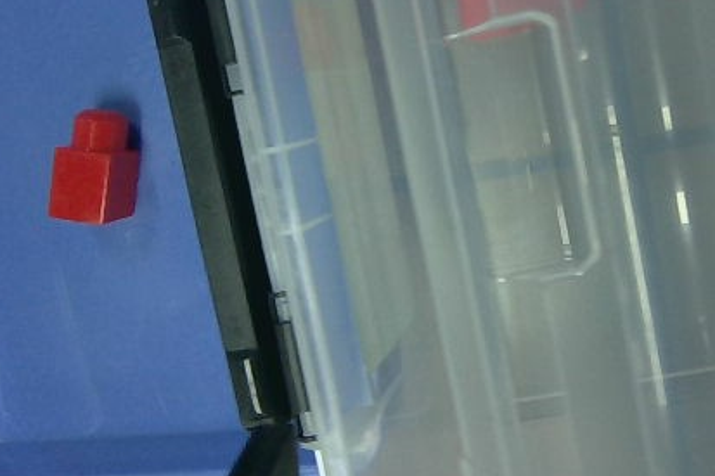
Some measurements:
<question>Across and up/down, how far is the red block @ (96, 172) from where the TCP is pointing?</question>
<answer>20.9 centimeters to the left, 1.8 centimeters up.</answer>
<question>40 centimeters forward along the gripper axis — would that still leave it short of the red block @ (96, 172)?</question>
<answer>Nope.</answer>
